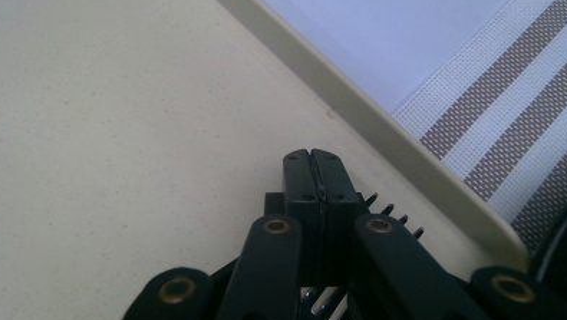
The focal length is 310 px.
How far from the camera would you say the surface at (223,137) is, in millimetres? 123
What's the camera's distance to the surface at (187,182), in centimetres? 12
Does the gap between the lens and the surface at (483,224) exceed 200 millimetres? No
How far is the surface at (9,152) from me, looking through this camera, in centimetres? 12
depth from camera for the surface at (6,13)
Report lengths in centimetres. 13
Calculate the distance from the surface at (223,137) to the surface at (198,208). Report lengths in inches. 1
